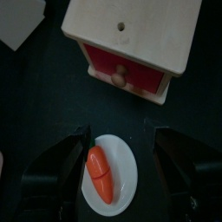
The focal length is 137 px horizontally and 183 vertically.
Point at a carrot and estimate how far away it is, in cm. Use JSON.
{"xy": [108, 174], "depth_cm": 22.2}
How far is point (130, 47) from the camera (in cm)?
15.5
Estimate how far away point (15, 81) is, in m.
0.32
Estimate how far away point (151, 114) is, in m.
0.25
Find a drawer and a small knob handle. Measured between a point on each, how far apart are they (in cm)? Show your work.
Drawer: at (133, 30), depth: about 15.6 cm
Small knob handle: at (118, 79), depth: about 20.1 cm
Difference in the image plane: about 3.8 cm
Depth difference = 20.1 - 15.6 = 4.5 cm
Total distance = sqrt(difference in the image plane^2 + depth difference^2) = sqrt(3.8^2 + 4.5^2) = 5.9 cm
